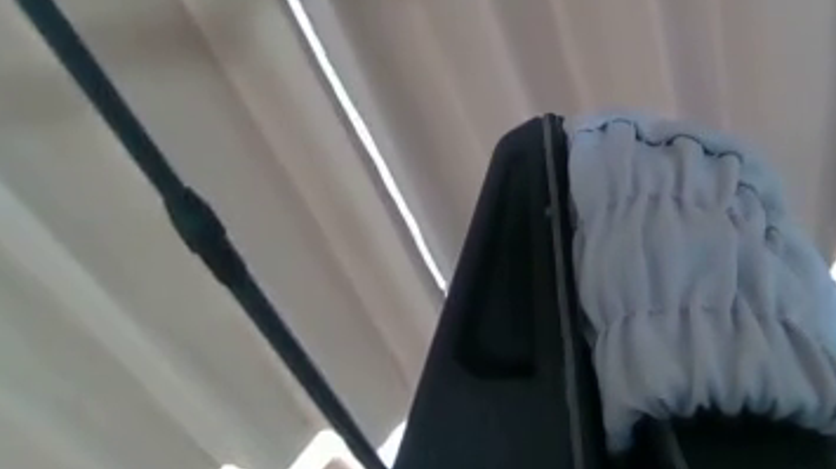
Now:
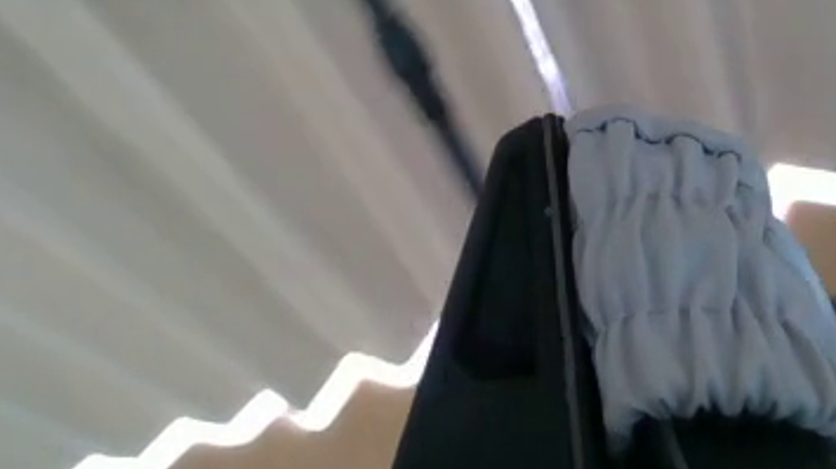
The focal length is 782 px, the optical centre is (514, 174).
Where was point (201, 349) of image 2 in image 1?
[73, 457]
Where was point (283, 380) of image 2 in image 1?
out of view
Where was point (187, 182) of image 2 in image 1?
[61, 298]
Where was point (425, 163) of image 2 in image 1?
[292, 292]
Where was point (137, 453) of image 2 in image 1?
out of view
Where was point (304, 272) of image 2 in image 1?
[179, 387]
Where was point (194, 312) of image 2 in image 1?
[66, 420]
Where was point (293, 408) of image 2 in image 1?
out of view
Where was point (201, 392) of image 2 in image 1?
out of view
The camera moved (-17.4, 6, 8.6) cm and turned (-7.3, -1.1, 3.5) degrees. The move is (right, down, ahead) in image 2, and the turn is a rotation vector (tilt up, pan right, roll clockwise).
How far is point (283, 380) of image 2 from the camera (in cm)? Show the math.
Match in image 1: out of view, so can't triangulate
Depth ≈ 140.1 cm
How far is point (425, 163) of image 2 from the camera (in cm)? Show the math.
Match in image 1: (292, 292)
Lens distortion: small
Corrected for the turn = (292, 292) rotated by (7.3, 1.1, -3.5) degrees = (315, 204)
Shift in x = 315 - 425 = -110 px
Pixels from centre = 315 - 514 = -199 px
Depth = (focal length × move right - pixels from centre × move ahead) / shift = (782 × (-17.4) - (-199) × 8.6) / (-110) = (-13606.8 - (-1711.4)) / (-110) = -11895.4 / (-110) = 108.1 cm
